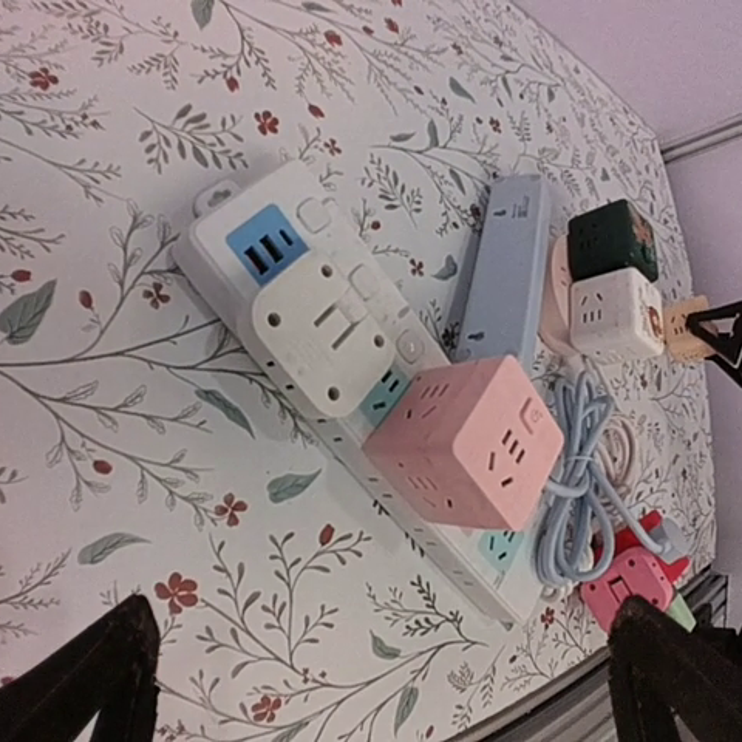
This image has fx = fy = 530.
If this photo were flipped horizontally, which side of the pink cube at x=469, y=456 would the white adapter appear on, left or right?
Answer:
Right
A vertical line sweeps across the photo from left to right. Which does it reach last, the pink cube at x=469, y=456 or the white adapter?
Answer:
The pink cube
